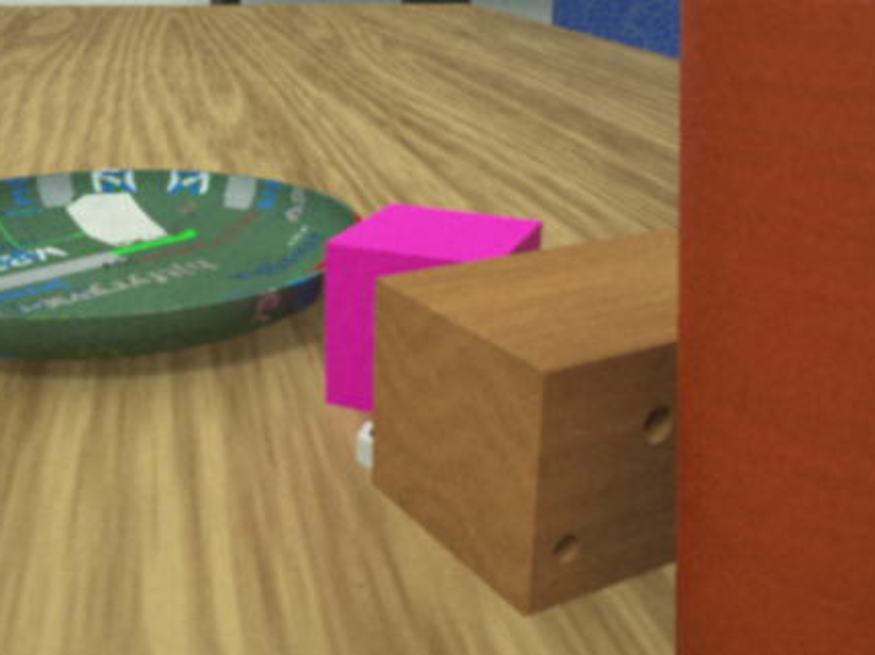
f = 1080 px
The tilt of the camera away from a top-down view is 69 deg.
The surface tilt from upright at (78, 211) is 56 deg.
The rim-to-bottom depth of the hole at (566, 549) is 3 millimeters.
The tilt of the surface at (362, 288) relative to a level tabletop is 90 deg.
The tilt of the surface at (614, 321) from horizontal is 0 deg.
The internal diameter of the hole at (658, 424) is 8 millimeters.
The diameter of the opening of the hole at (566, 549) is 6 millimeters.
